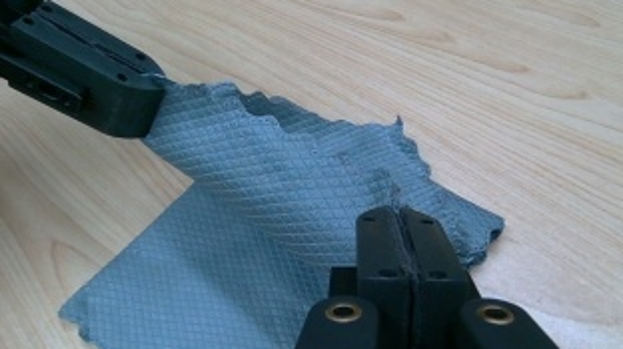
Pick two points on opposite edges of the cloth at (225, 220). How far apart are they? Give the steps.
Real size ≈ 15.8 cm
Edge pixels: (70, 300), (403, 130)
Size in the image = √((403 - 70)² + (300 - 130)²) = 374 px
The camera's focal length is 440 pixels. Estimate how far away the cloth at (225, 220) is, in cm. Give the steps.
Depth = focal length · real size / size in the image = 440 · 15.8 / 374 = 18.6 cm
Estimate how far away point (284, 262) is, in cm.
17.4
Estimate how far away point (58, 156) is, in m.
0.226
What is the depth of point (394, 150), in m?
0.184
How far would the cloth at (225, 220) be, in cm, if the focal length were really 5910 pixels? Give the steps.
Depth = focal length · real size / size in the image = 5910 · 15.8 / 374 = 249.7 cm
